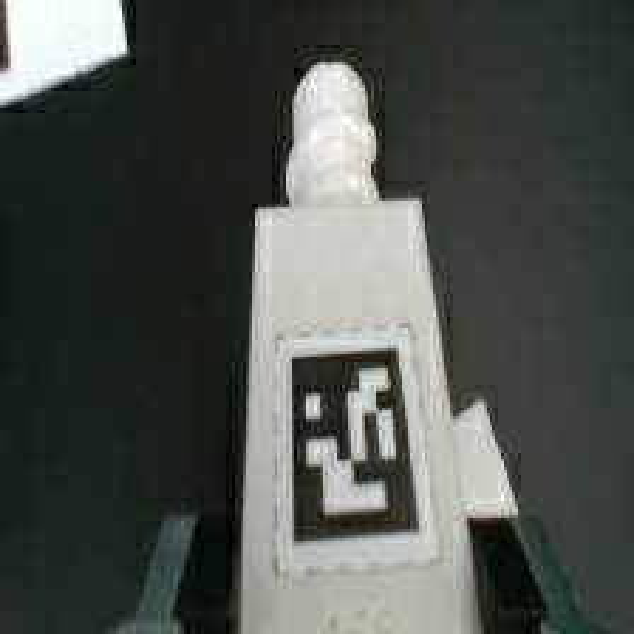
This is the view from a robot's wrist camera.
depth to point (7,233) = 18.5 cm
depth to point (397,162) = 20.4 cm
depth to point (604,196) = 20.6 cm
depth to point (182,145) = 20.0 cm
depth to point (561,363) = 18.6 cm
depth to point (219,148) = 20.1 cm
